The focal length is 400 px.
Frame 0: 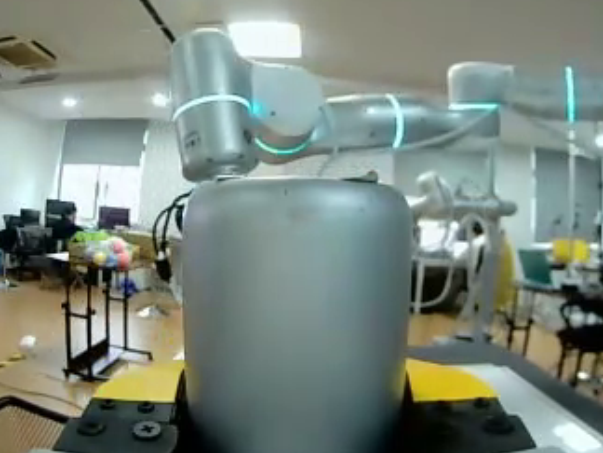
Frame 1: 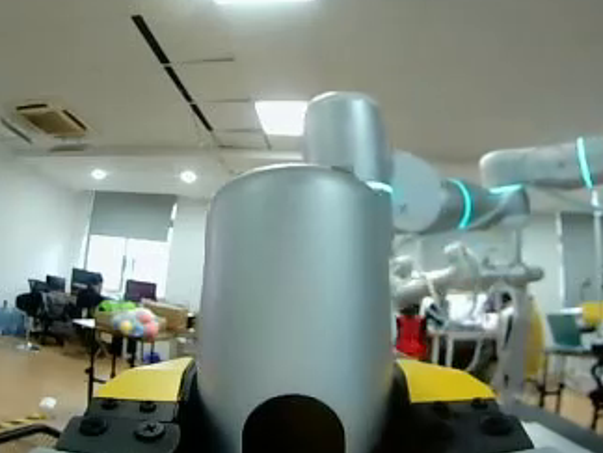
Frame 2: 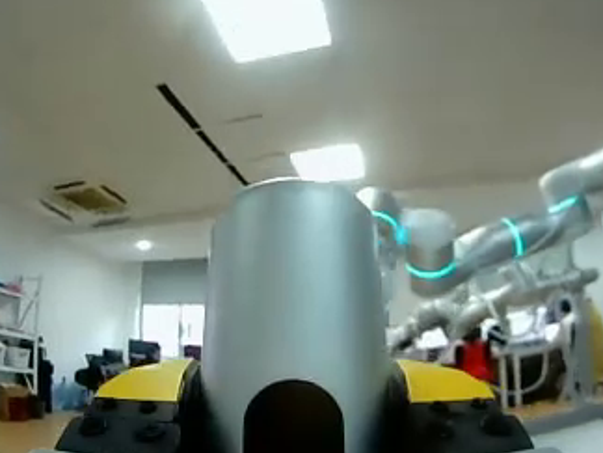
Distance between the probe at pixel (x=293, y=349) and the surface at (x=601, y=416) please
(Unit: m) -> Roughly 0.80 m.
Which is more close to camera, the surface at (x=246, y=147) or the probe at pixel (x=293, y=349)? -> The probe at pixel (x=293, y=349).
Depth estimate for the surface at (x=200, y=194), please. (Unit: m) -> Roughly 4.10 m.
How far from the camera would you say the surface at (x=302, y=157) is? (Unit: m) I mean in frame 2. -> Roughly 3.44 m.
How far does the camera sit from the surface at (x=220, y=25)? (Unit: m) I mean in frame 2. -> Roughly 1.87 m.
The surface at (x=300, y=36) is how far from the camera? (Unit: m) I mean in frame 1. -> Roughly 2.37 m.
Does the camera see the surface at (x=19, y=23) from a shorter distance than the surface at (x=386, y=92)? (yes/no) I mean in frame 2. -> Yes.
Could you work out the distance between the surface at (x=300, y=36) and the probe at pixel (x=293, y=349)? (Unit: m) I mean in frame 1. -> Roughly 2.62 m.
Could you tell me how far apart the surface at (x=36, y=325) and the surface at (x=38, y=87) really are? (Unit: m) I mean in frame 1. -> Roughly 3.32 m.
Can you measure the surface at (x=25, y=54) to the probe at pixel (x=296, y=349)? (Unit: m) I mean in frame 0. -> Roughly 4.56 m.
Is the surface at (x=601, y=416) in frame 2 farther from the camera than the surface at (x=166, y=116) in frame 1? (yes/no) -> No.
